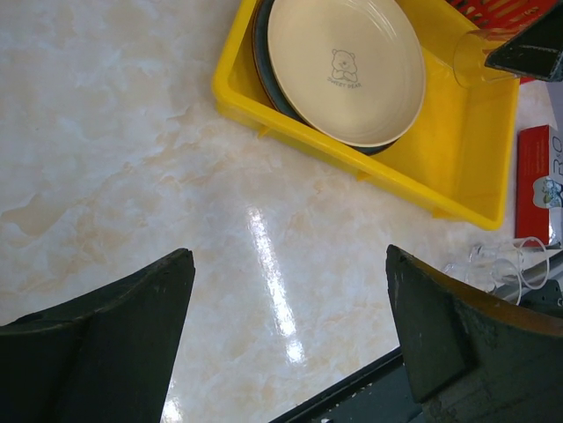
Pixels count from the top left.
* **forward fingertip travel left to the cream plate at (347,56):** 0.307 m
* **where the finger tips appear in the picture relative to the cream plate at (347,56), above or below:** below
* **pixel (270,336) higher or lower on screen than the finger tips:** lower
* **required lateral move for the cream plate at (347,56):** right
